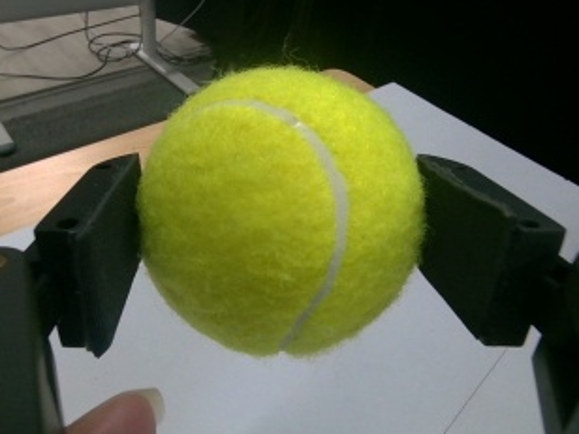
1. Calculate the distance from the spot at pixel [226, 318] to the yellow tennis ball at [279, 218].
I get 27 millimetres.
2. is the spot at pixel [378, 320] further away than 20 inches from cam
no
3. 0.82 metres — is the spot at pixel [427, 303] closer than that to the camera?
yes
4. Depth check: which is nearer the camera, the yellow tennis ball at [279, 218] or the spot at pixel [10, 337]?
The spot at pixel [10, 337] is closer to the camera.
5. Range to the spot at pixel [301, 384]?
I'd estimate 262 millimetres.
